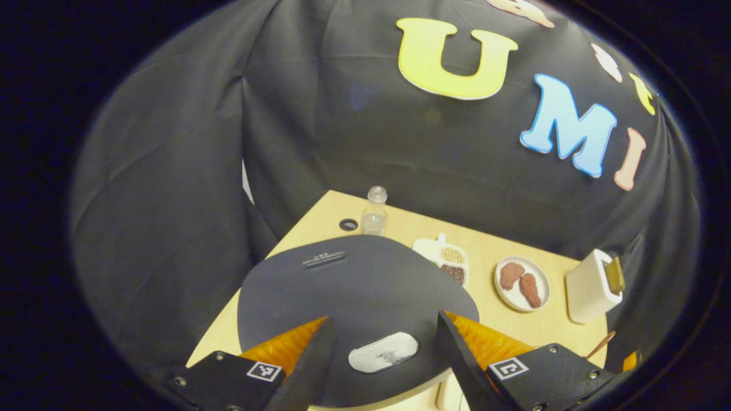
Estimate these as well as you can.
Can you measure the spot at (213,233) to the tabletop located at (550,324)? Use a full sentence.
The straight-line distance between the spot at (213,233) and the tabletop located at (550,324) is 120.0 centimeters.

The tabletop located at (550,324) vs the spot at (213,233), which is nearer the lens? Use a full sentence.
Comparing the tabletop located at (550,324) with the spot at (213,233), the nearer to the camera is the tabletop located at (550,324).

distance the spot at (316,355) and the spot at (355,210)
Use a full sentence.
The spot at (316,355) and the spot at (355,210) sit about 64.8 centimeters from each other.

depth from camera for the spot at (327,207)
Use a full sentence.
Measured from the camera, the spot at (327,207) is 73.5 centimeters away.

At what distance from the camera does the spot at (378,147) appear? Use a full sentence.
The distance from the camera to the spot at (378,147) is 64.3 centimeters.

